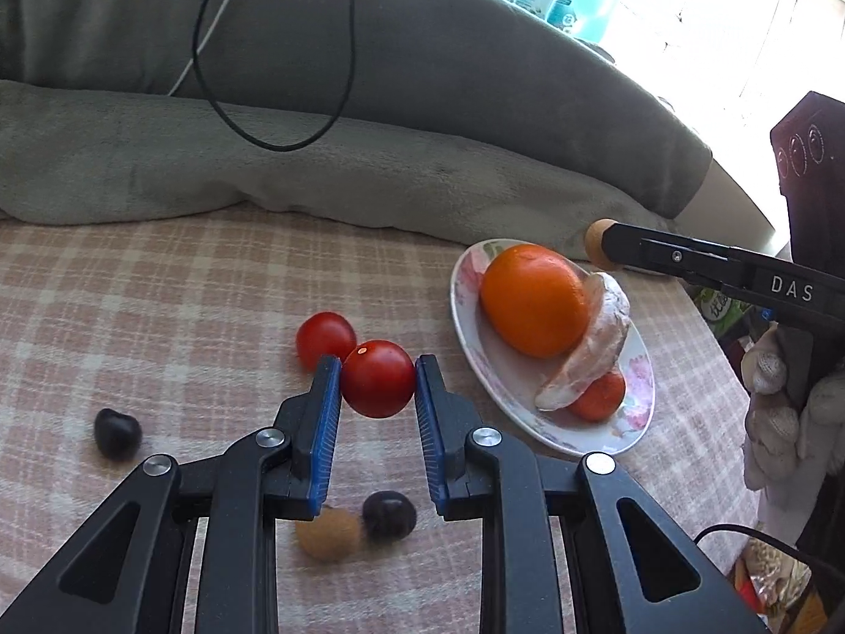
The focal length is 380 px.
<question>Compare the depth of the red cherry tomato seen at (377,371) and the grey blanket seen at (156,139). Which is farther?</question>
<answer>The grey blanket lies farther out.</answer>
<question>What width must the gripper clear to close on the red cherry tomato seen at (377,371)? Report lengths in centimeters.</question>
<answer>It's about 2.4 cm across.</answer>
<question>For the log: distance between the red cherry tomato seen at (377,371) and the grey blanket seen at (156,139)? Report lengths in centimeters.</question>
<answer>21.8 cm</answer>
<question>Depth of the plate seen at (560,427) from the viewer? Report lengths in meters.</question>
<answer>Somewhere near 0.189 m.</answer>
